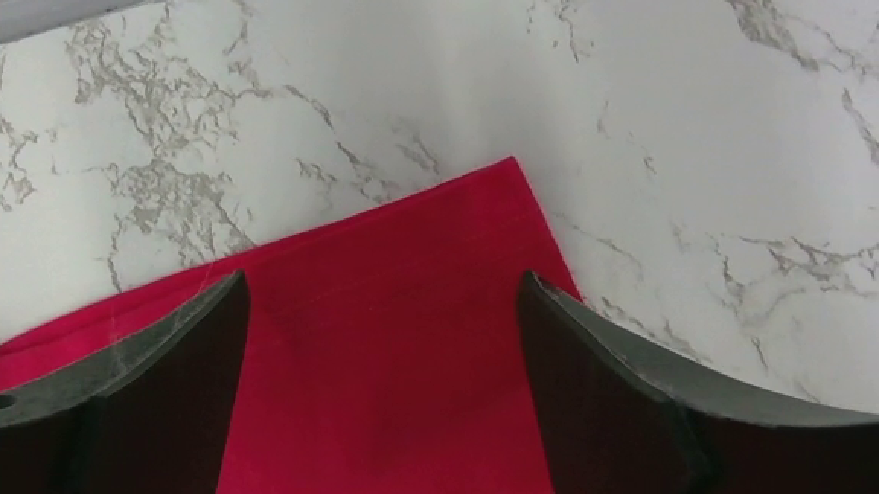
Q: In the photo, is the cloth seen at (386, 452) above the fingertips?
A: no
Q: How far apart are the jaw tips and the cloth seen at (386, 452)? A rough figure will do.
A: 42 mm
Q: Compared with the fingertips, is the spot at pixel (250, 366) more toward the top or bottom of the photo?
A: bottom
